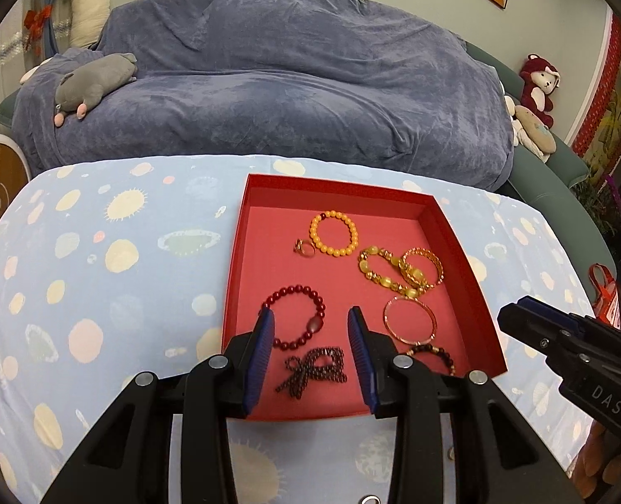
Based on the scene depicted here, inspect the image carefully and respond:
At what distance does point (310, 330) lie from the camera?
0.719 ft

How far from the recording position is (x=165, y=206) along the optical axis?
29.0 cm

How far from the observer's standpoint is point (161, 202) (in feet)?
0.961

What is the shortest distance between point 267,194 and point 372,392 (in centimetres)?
26.1

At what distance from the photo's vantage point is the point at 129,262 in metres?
0.230

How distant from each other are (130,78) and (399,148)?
1198 millimetres

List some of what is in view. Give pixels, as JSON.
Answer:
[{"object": "gold chain-link cuff", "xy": [428, 268]}]

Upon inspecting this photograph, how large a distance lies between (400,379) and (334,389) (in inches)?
5.53

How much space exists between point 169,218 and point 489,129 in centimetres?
131.6

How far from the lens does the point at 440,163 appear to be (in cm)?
85.9

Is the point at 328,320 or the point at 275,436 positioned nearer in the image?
the point at 275,436

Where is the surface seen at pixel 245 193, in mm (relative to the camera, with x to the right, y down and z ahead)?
(-66, -60, 251)

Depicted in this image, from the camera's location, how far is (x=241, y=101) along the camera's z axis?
0.678m

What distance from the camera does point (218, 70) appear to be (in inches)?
33.94

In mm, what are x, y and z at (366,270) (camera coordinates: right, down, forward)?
(60, 20, 271)

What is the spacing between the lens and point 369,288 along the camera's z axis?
10.35 inches

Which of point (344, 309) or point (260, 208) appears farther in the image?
point (260, 208)

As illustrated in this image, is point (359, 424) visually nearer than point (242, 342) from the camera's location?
No
